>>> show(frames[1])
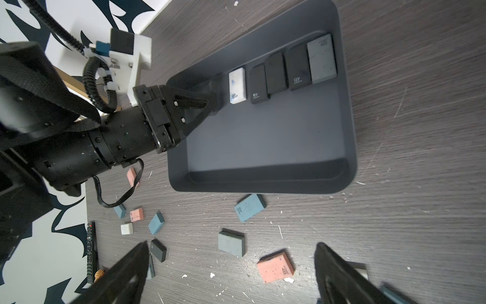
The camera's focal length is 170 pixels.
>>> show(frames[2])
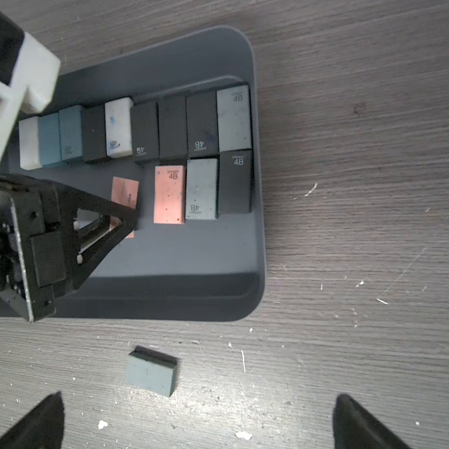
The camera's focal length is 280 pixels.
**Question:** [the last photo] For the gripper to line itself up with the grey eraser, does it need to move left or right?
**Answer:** left

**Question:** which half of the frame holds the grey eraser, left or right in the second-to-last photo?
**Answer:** right

